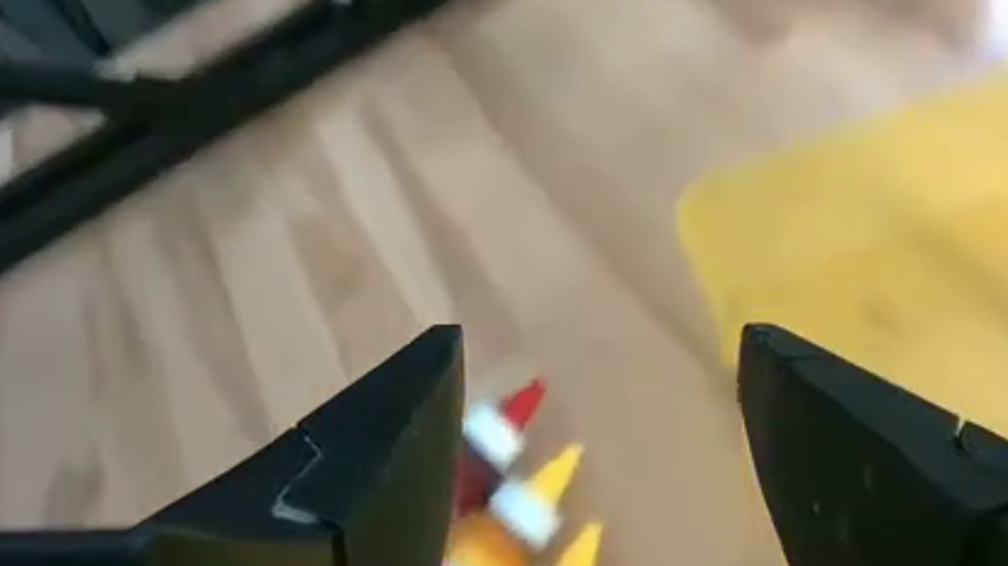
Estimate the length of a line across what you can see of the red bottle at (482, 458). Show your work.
Real size ≈ 5.0 cm
Opposite edges: (461, 512), (507, 399)
Size in pixels = sqrt((507 - 461)^2 + (512 - 399)^2) = 122 px
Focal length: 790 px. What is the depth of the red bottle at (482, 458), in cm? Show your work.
Depth = focal length * real size / size in pixels = 790 * 5.0 / 122 = 32.4 cm
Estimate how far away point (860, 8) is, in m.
0.441
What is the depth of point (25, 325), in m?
0.491
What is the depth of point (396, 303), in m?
0.414
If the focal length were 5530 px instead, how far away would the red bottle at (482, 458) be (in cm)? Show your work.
Depth = focal length * real size / size in pixels = 5530 * 5.0 / 122 = 226.6 cm
